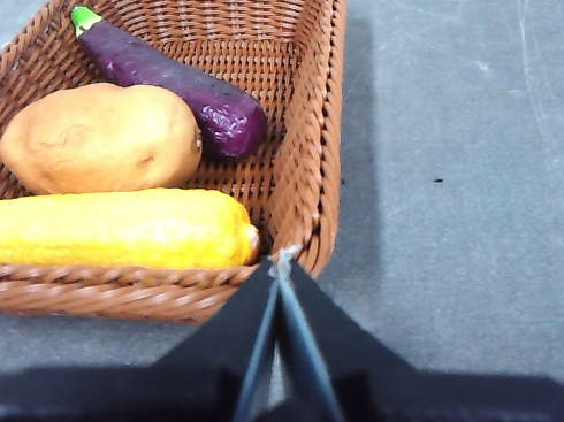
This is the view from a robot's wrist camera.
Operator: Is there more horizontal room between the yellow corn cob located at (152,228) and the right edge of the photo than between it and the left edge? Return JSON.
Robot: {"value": "yes"}
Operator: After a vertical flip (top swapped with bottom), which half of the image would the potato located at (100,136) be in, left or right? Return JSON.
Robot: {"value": "left"}
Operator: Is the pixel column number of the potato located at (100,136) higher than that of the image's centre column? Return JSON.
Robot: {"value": "no"}
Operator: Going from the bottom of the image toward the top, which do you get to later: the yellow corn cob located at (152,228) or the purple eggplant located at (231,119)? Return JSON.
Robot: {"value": "the purple eggplant"}
